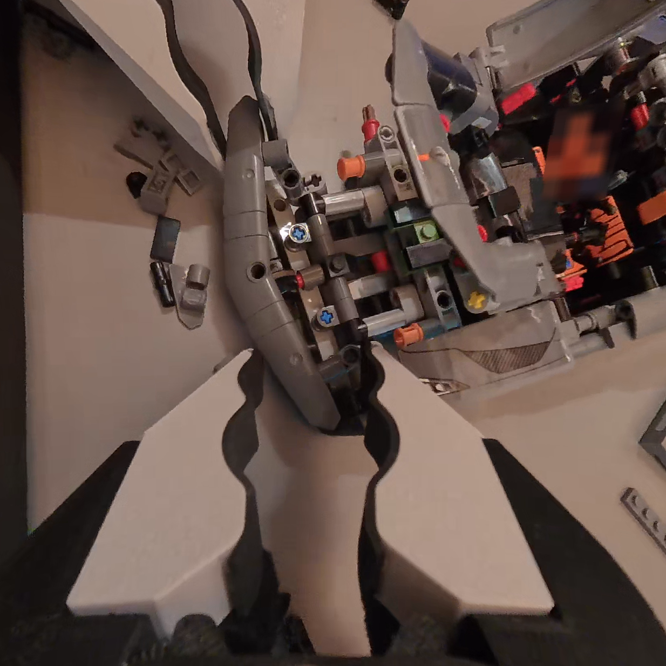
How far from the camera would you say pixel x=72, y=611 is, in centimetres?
Pixel x=72, y=611 lies at roughly 5.4 centimetres from the camera.

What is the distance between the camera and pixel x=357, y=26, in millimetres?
In this image, the depth of pixel x=357, y=26 is roughly 216 millimetres.

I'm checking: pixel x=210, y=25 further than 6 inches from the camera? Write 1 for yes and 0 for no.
1

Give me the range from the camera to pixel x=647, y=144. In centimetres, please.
Pixel x=647, y=144 sits 17.2 centimetres from the camera.

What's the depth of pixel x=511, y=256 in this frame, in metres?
From where the picture was taken, pixel x=511, y=256 is about 0.119 metres away.

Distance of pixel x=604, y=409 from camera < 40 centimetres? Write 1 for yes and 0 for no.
1

